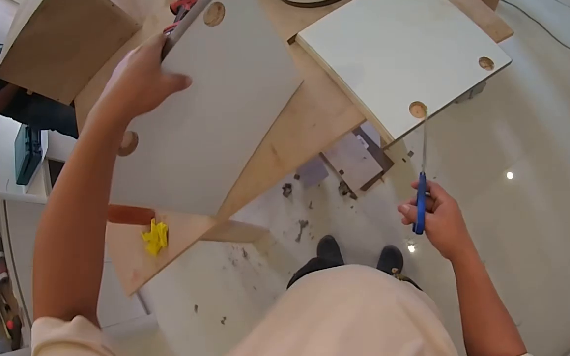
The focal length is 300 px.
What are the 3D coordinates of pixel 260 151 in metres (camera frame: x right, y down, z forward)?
(-0.052, -0.057, 0.654)

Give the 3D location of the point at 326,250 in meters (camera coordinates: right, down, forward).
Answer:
(0.178, 0.315, 1.284)

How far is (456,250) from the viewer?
37.9 cm

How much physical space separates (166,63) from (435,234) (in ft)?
3.958

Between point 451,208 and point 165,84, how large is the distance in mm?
425

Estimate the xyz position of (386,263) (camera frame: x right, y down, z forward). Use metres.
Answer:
(0.436, 0.361, 1.212)

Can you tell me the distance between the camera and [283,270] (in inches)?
54.98

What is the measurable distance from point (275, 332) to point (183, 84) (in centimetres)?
31.3

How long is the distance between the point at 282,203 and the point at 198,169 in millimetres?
558

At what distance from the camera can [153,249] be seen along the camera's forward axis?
694mm

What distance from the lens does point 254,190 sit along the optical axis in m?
0.645

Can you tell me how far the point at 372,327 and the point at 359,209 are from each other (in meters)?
1.074

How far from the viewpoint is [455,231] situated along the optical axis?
38.0 cm

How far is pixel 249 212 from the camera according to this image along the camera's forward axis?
146.4cm

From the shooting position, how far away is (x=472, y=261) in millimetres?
359

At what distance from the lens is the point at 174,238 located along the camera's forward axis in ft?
2.256

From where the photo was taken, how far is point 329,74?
2.094ft
